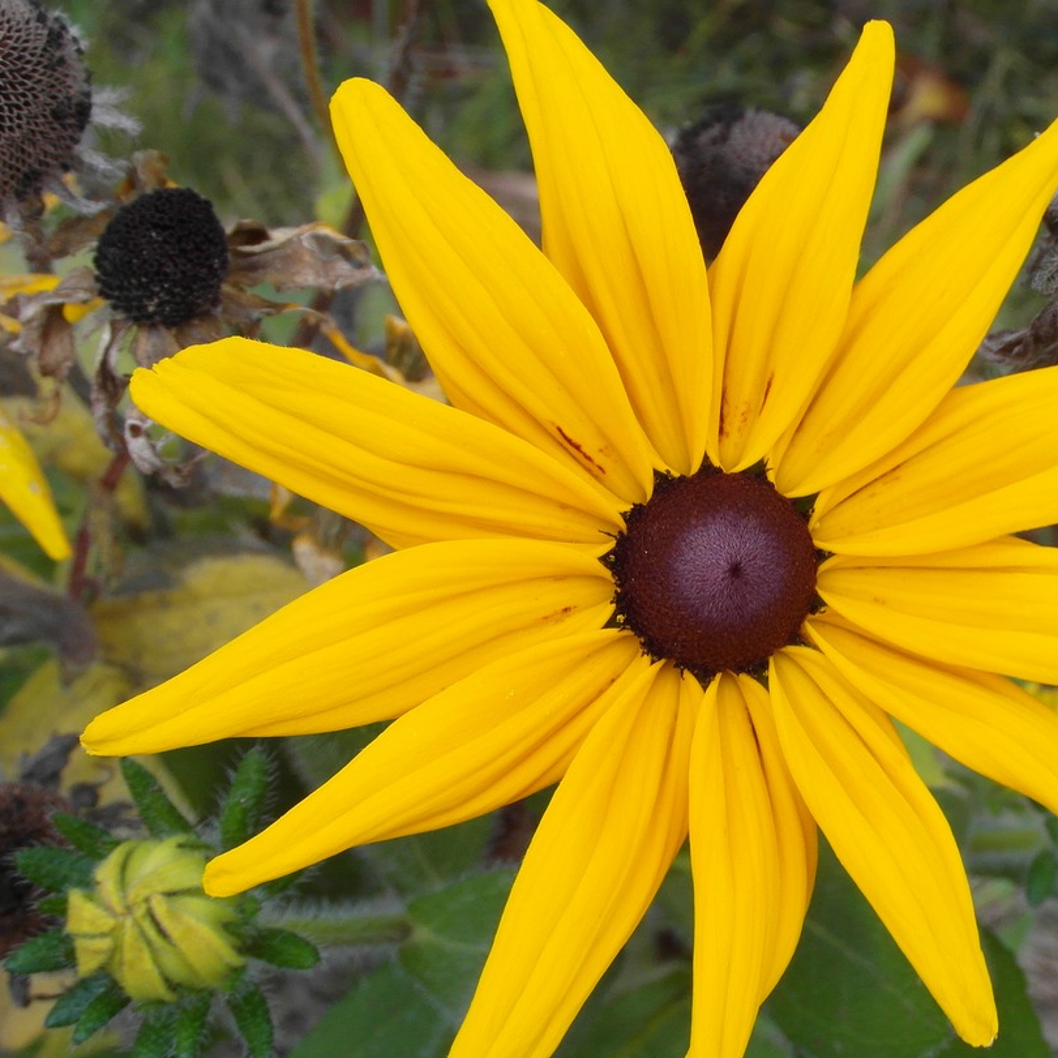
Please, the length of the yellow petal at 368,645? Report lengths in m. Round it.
0.05
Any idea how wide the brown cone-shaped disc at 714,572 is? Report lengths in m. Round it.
0.02
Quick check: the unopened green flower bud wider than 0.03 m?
no
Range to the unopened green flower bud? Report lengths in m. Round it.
0.21
